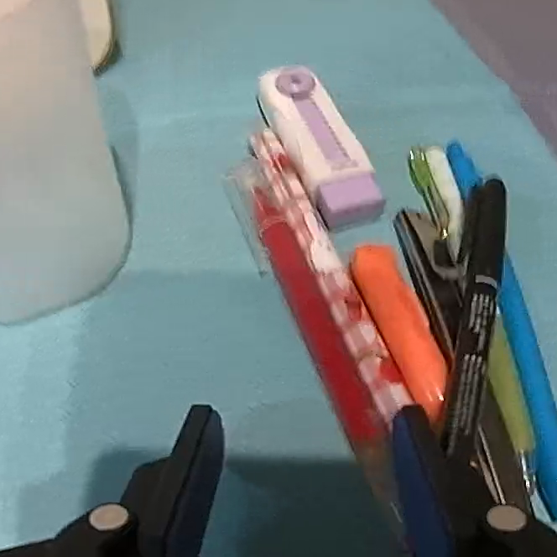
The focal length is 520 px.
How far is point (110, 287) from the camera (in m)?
0.154
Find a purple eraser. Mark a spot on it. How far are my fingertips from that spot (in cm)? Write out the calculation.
Where the fingertips would meet: at (310, 425), depth ~ 13.1 cm
Purple eraser: at (348, 203), depth ~ 16.6 cm
Forward = object depth - fingertip depth = 16.6 - 13.1 = 3.5 cm
Right of the fingertips ~ 1.2 cm
Down from the fingertips ~ -6.3 cm
Total distance = sqrt(forward**2 + right**2 + down**2) = sqrt(3.5**2 + 1.2**2 + (-6.3)**2) = 7.3 cm
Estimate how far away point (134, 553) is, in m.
0.072
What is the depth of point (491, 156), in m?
0.201
